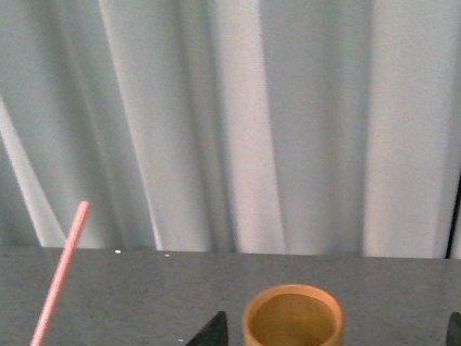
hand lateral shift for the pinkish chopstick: 179 millimetres left
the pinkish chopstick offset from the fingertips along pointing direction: 218 millimetres
